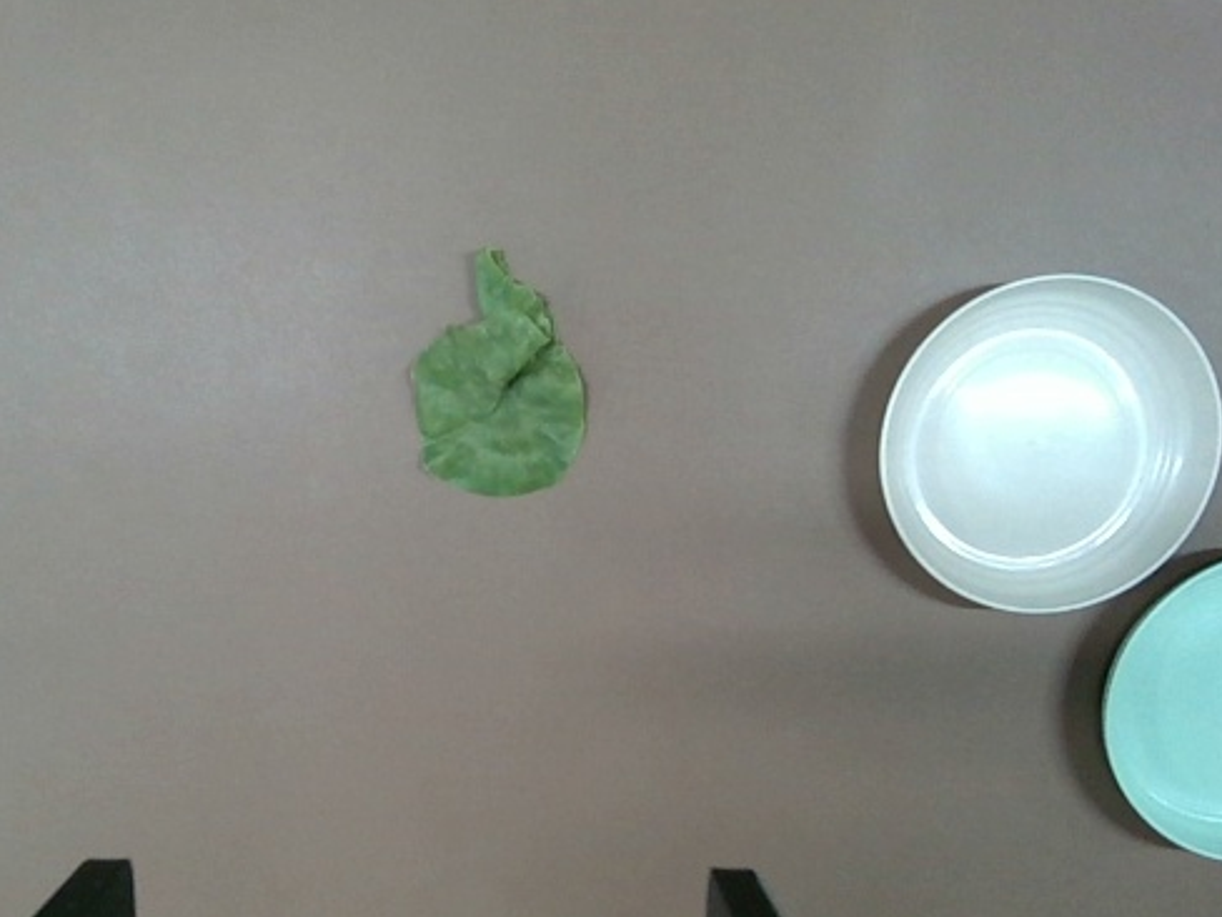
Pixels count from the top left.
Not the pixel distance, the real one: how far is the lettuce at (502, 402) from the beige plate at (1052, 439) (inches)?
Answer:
13.0 inches
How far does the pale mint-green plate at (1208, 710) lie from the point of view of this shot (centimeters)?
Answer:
60.0 centimeters
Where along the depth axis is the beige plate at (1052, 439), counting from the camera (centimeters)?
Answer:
57.6 centimeters
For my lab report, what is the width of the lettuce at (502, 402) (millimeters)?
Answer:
106 millimeters
